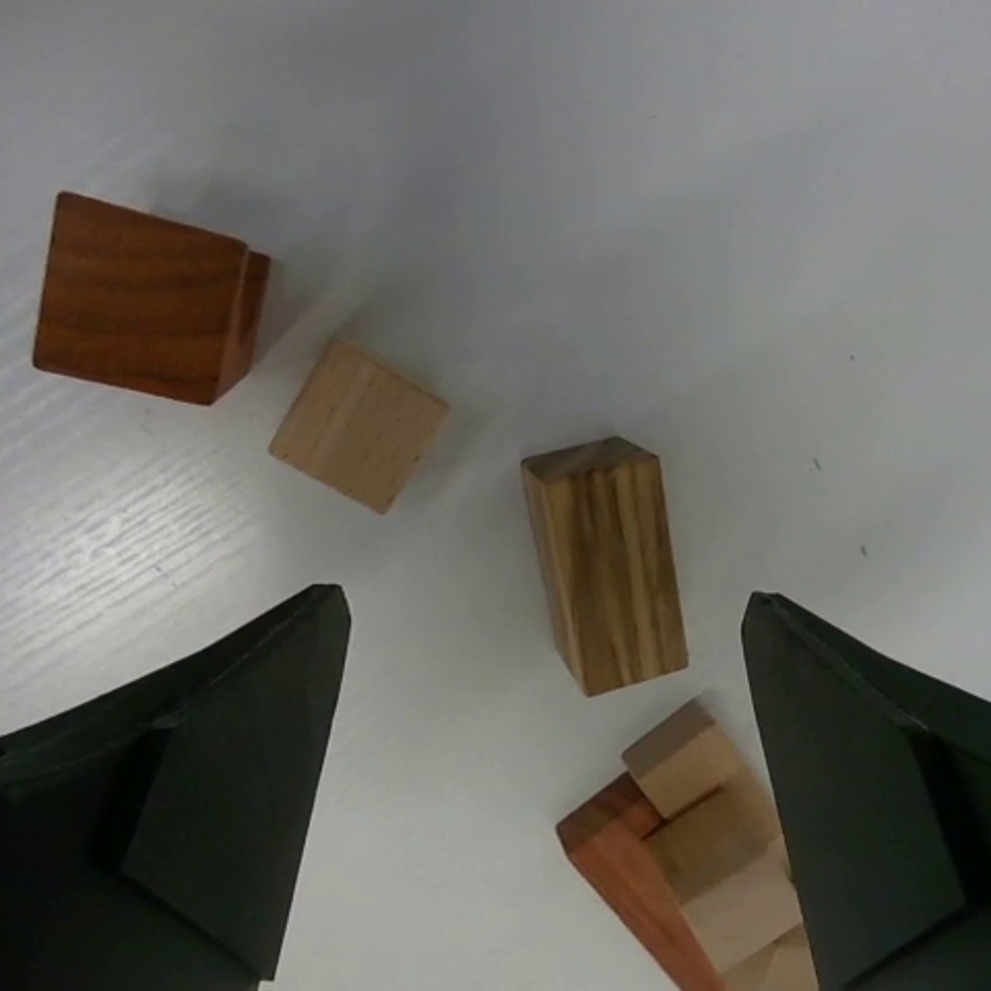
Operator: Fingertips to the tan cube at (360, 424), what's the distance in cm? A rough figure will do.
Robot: approx 6 cm
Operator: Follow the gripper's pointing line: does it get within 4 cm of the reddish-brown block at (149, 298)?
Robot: nope
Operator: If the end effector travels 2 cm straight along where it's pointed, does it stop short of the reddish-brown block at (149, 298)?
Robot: yep
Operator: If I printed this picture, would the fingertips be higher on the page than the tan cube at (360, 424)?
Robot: nope
